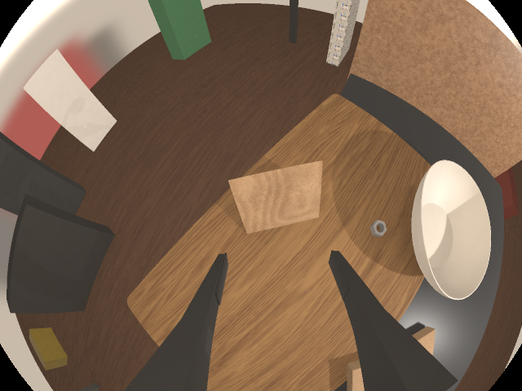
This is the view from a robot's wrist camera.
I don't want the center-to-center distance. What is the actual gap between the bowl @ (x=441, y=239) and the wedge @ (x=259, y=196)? 6.3 inches
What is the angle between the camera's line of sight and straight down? 20 degrees
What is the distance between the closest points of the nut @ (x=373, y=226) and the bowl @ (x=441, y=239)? 1.8 inches
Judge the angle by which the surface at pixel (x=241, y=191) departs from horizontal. 62 degrees
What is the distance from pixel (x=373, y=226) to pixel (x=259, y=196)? 8.0 inches
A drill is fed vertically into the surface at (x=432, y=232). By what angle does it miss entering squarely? 0 degrees
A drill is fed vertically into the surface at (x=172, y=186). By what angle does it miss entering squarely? 0 degrees
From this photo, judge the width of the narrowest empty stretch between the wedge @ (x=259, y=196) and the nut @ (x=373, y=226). 3.9 inches
